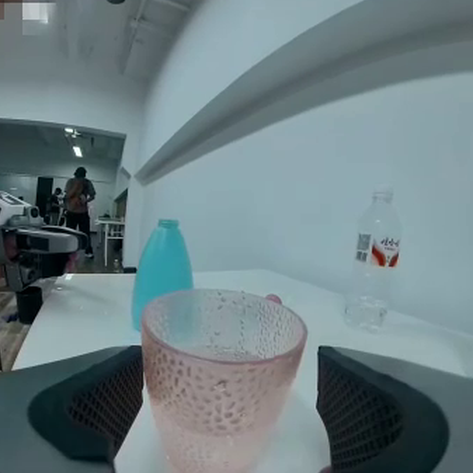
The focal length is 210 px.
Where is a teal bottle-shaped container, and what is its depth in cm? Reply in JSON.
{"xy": [164, 267], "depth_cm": 24.3}
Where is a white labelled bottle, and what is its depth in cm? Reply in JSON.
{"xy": [367, 299], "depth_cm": 28.8}
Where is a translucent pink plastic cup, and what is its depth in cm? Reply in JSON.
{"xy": [211, 427], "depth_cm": 7.1}
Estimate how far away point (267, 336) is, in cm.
10.4
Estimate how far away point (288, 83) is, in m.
0.693
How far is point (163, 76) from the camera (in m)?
2.010
